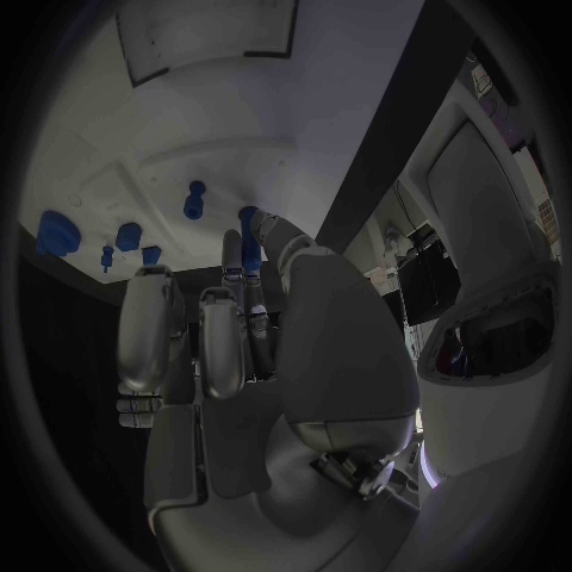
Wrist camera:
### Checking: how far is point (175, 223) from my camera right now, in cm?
12.5 cm

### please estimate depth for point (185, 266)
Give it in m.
0.197 m

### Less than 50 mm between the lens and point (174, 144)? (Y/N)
N

